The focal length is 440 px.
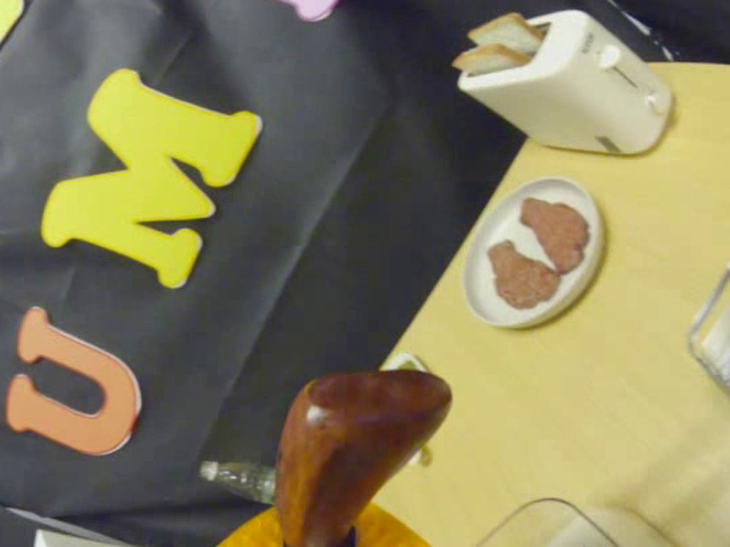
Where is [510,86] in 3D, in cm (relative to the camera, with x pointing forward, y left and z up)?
(39.6, -15.6, 22.5)

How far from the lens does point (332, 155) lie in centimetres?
68.7

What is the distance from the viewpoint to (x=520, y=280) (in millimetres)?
481

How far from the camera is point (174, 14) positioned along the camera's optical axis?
1.894 ft

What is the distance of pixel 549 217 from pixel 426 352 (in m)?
0.269

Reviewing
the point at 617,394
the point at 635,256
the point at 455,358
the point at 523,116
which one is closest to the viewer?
the point at 617,394

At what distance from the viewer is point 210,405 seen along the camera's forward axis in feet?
2.459

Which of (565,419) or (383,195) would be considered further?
(383,195)

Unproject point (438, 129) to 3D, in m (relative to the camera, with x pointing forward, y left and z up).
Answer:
(0.699, -0.132, 0.281)

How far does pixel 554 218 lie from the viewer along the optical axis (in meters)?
0.467

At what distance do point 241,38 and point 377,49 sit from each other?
0.226m

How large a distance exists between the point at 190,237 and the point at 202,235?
0.022 m

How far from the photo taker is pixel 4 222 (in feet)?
1.963

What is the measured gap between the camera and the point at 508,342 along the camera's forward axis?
0.471 m

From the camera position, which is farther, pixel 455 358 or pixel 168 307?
pixel 168 307

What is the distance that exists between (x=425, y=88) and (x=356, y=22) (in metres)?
0.177

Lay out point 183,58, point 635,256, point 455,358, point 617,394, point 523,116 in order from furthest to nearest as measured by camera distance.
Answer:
point 183,58, point 455,358, point 523,116, point 635,256, point 617,394

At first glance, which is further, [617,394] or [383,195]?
[383,195]

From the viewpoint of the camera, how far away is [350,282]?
74.6 cm

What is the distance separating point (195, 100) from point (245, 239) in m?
0.293

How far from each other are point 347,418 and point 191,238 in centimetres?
69.4

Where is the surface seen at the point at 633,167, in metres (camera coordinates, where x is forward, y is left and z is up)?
(0.397, -0.300, 0.143)

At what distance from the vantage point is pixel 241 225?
0.701m
